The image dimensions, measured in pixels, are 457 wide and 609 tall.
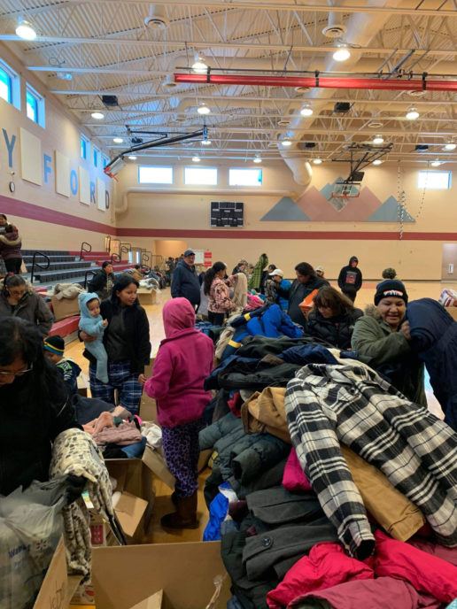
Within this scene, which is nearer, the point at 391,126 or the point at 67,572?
the point at 67,572

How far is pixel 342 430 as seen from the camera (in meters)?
1.22

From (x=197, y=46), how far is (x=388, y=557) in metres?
9.11

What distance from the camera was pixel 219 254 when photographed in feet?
65.6

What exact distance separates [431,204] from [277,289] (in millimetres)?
18595

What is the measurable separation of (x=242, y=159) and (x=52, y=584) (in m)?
20.2

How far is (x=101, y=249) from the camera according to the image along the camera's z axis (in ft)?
55.7

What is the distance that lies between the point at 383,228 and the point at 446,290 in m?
15.6

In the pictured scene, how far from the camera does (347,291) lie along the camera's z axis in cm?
812

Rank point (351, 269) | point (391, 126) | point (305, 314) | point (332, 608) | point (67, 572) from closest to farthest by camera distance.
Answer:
1. point (332, 608)
2. point (67, 572)
3. point (305, 314)
4. point (351, 269)
5. point (391, 126)

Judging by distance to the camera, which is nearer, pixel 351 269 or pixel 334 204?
pixel 351 269

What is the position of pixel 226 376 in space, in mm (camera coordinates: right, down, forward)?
(-10, 310, 1741)

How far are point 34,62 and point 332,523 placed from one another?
11891 mm

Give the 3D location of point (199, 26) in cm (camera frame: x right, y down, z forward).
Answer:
(-65, -629, 916)

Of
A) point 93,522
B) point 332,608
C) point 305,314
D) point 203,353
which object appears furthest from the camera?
point 305,314

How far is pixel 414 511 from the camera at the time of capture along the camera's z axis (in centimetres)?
112

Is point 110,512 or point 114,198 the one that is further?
point 114,198

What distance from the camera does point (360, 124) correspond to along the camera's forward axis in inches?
626

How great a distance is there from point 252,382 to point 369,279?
20.0 meters

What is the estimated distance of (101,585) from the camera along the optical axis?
1.45m

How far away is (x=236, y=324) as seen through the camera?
10.6ft

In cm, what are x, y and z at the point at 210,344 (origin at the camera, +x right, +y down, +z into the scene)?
(-11, 25, 253)

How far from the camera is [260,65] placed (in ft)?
32.5
